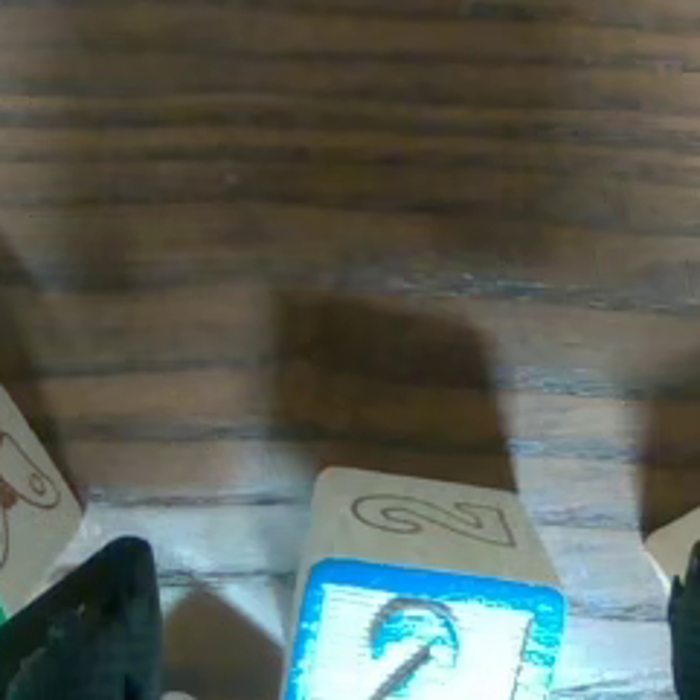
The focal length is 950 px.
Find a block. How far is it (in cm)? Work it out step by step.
Pixel: (434, 599)
Edges: (295, 623), (554, 660)
Span in the image = √((554 − 295)² + (660 − 623)²) = 262 px
Real span ≈ 2.9 cm
Distance from the camera = focal length × real span / span in the image = 950 × 2.9 / 262 = 10.5 cm
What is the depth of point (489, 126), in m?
0.129
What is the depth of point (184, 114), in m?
0.125
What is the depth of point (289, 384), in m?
0.131
